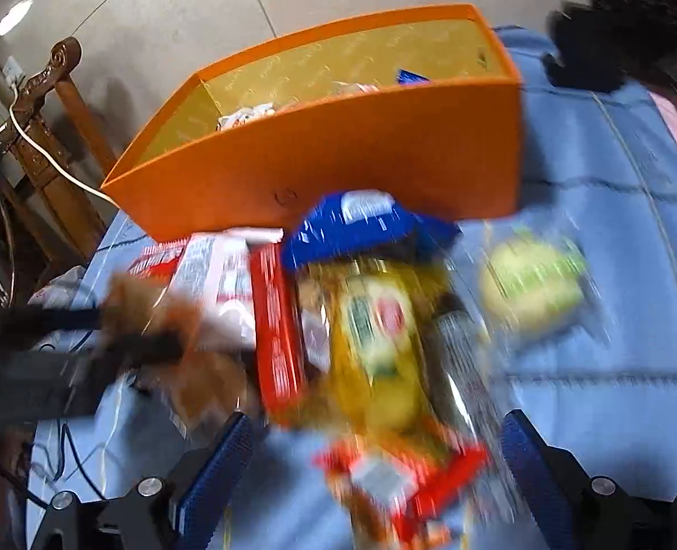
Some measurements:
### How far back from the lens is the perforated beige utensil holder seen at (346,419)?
I can't spot any perforated beige utensil holder.

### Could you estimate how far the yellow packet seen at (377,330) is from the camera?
0.144 metres

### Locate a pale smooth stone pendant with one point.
There isn't a pale smooth stone pendant in this view.

